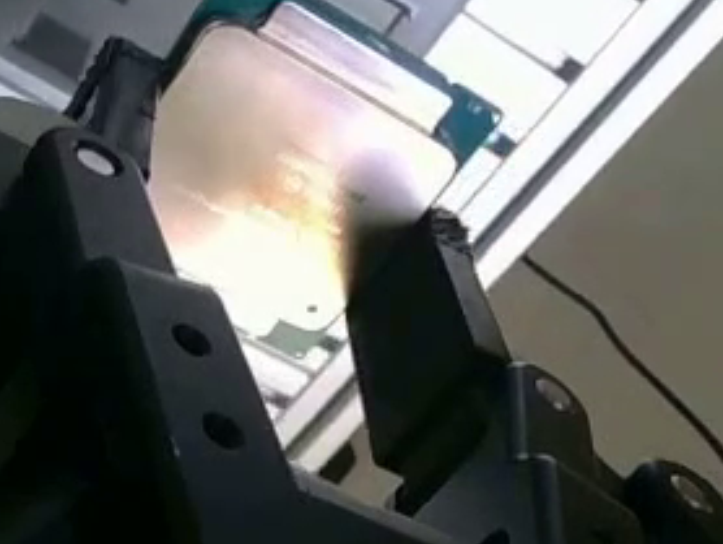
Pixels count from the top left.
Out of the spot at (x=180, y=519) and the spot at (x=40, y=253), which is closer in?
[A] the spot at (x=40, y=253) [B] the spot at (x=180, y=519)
[B]
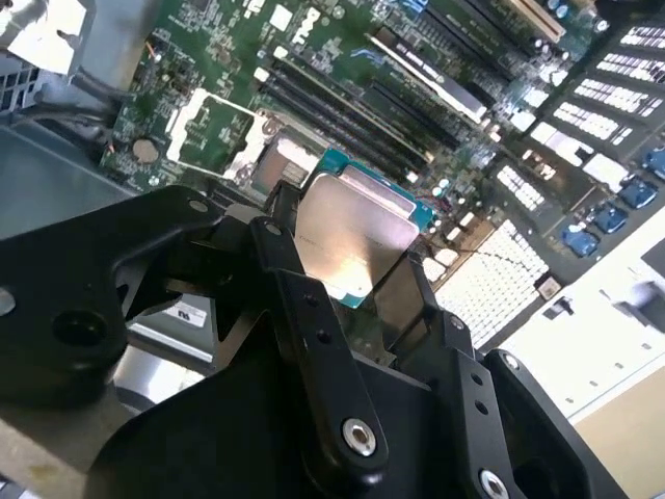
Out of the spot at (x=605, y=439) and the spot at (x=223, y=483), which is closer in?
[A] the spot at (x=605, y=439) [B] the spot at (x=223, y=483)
[B]
